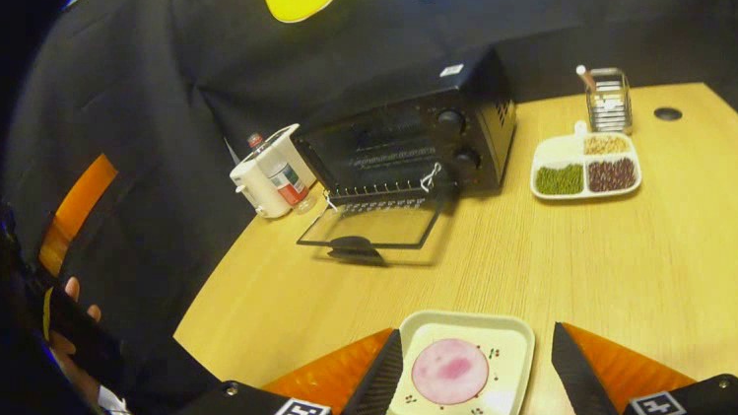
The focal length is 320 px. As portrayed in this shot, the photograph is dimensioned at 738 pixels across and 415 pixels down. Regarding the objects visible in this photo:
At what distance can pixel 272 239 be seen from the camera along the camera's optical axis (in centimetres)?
71.1

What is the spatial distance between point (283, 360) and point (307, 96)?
76.0cm

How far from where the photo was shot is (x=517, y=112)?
61.5cm

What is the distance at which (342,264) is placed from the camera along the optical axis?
49.4cm

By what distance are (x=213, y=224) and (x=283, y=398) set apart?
50.15 inches

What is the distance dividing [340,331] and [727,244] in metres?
0.47

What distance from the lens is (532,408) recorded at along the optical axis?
0.19m

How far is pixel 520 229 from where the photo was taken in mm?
360

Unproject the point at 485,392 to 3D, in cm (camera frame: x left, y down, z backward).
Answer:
(-8.6, 18.7, -22.1)

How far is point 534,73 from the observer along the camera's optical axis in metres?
0.52

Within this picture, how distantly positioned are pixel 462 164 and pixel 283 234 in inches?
17.91

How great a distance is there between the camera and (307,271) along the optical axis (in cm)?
52.9

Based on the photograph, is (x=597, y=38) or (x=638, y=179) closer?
(x=638, y=179)

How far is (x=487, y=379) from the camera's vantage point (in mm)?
231

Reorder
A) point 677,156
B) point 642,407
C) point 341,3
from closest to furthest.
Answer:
point 642,407 < point 677,156 < point 341,3

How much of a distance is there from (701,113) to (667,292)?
415mm

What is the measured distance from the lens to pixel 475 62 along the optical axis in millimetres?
404

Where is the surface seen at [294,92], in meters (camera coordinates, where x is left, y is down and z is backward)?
(0.245, -0.375, -0.874)

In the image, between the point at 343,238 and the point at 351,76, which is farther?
the point at 351,76

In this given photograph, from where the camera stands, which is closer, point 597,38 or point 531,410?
point 531,410

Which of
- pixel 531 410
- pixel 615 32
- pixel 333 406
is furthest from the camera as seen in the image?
pixel 615 32

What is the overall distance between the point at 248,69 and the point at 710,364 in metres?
1.20

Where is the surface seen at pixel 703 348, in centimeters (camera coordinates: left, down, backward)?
(-25.3, 14.3, -12.1)
